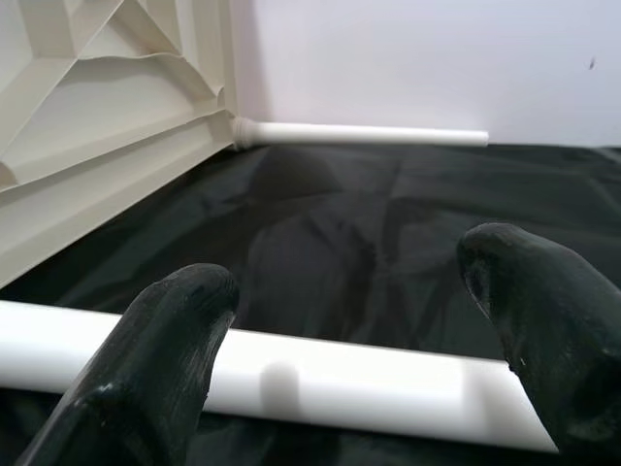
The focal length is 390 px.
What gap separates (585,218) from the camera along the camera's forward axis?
308 mm

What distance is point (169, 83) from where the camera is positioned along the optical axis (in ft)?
1.336

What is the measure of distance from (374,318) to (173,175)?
310 millimetres

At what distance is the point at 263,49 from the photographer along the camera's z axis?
611mm

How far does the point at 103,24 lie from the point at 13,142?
129 millimetres

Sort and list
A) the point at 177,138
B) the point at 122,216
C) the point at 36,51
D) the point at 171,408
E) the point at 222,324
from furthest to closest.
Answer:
1. the point at 177,138
2. the point at 122,216
3. the point at 36,51
4. the point at 222,324
5. the point at 171,408

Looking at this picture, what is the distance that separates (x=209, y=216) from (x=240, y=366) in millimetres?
195

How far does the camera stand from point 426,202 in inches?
13.46

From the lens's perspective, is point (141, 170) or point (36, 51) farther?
point (141, 170)

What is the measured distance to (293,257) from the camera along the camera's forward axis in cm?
24.4

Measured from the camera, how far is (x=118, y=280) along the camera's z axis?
8.77 inches

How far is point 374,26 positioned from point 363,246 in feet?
1.422

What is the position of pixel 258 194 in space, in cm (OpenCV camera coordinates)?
(-4.8, -3.0, 36.6)

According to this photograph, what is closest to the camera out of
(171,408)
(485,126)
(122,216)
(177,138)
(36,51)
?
(171,408)

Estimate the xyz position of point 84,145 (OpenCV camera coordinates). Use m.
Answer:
(-0.169, -0.061, 0.291)

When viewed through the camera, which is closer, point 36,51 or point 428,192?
point 36,51

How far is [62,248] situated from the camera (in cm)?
27.2

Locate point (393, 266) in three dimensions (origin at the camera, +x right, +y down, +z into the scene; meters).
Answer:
(0.049, 0.024, 0.231)

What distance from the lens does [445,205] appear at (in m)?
0.335

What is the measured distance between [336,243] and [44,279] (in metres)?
0.177

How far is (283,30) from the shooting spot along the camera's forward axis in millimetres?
593

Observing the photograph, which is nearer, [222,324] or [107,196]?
[222,324]

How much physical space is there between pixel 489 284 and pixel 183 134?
417 millimetres
